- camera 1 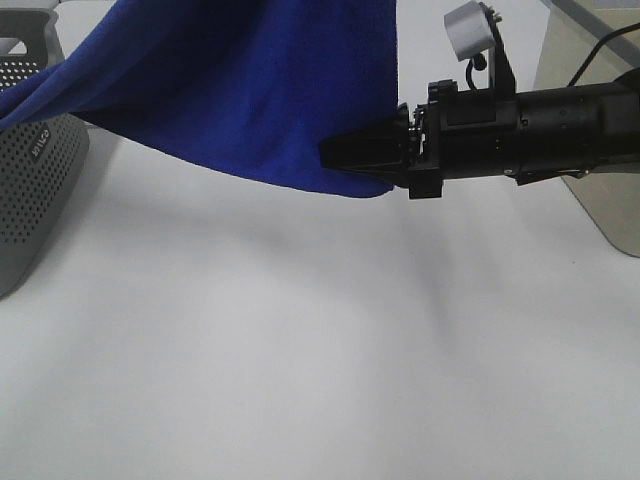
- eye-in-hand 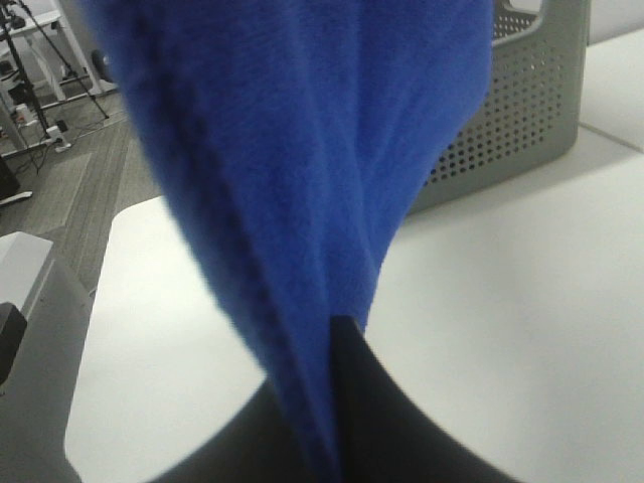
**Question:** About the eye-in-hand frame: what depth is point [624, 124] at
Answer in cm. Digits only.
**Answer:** 48.0

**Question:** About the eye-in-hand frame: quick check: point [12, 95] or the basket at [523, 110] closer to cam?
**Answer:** basket at [523, 110]

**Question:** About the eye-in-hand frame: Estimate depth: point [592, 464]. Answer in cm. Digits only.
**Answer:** 26.4

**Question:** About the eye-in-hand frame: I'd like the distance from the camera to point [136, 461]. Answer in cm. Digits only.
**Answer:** 34.6

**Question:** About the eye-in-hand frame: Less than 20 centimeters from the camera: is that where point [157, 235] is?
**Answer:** nope

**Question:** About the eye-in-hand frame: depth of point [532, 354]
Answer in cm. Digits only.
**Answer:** 32.4

